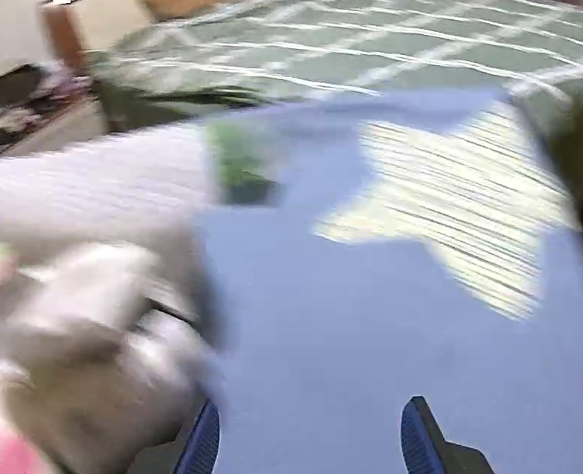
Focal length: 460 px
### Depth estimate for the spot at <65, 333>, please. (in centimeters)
17.0 cm

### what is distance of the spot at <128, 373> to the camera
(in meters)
0.186 m

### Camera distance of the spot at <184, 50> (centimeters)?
179.7 cm

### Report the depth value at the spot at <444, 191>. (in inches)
12.4 in

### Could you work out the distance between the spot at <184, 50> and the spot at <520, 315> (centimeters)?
188.2 cm

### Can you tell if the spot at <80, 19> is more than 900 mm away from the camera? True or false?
true

